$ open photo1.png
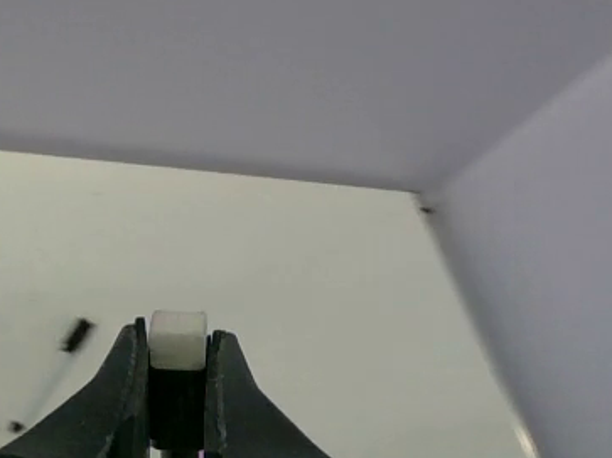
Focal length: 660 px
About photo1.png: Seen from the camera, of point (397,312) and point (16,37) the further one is point (397,312).
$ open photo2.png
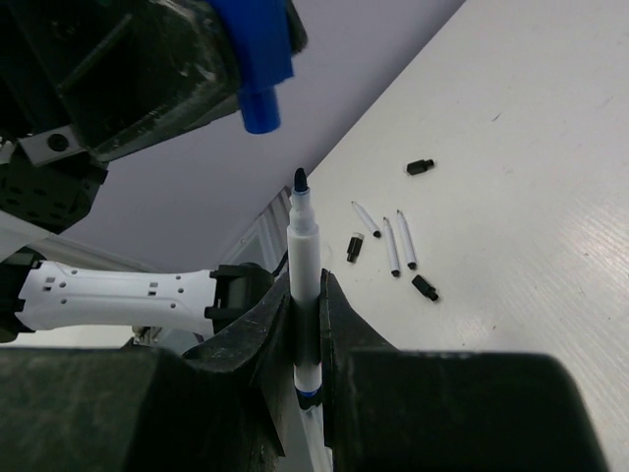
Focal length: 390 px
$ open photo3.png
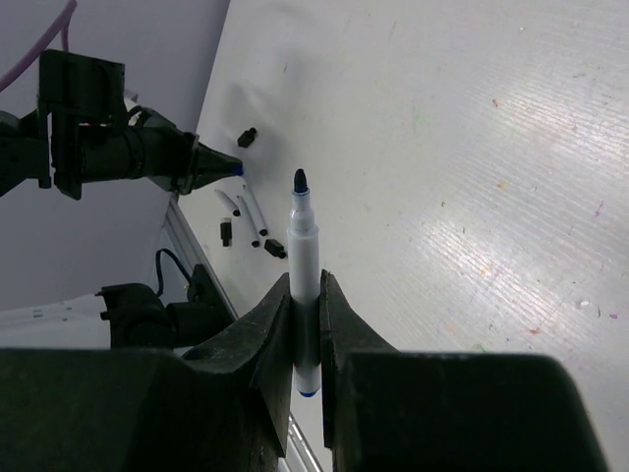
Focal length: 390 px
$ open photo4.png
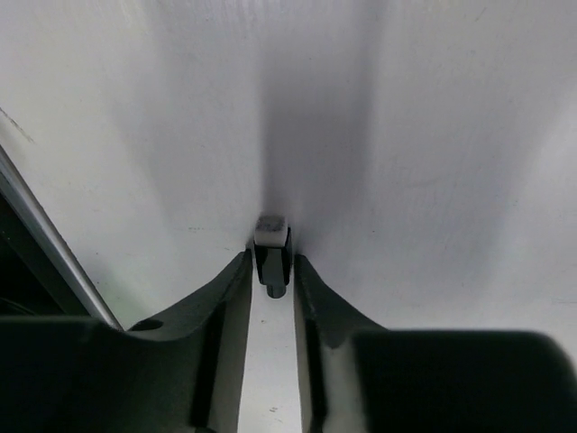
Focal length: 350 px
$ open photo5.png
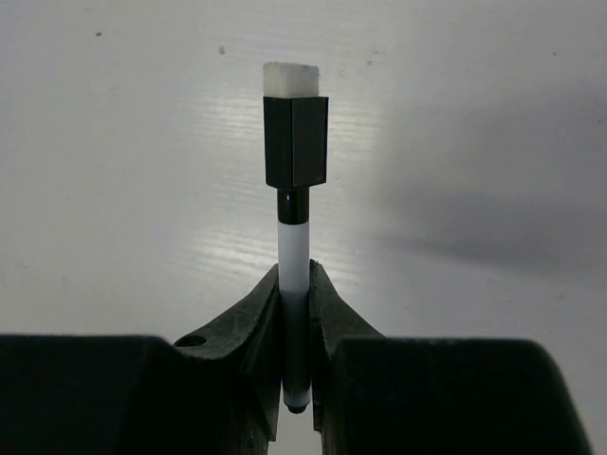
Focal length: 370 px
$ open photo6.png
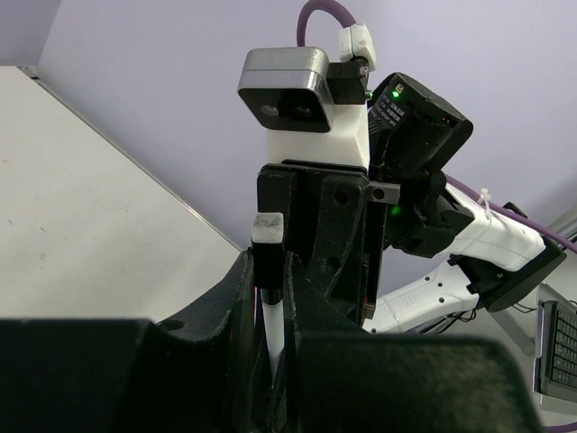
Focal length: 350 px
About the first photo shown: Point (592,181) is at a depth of 79.3 cm.
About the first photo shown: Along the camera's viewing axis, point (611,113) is 78.3 cm out.
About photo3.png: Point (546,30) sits 23.3 cm from the camera.
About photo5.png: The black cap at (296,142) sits 8.7 cm from the camera.
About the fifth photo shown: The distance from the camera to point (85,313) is 27.5 cm.
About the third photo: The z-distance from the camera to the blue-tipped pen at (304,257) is 10.9 cm.
